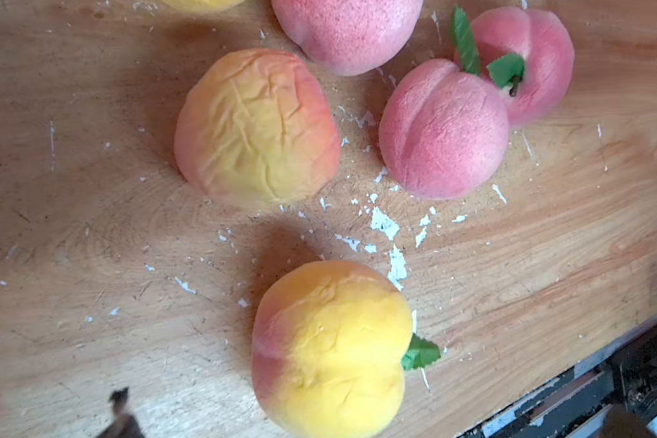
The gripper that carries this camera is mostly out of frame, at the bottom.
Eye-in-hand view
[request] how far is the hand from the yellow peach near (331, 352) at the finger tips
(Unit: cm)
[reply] Approximately 8.6 cm.
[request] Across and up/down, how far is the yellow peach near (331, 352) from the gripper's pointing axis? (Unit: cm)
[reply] 1.1 cm to the left, 4.9 cm down.
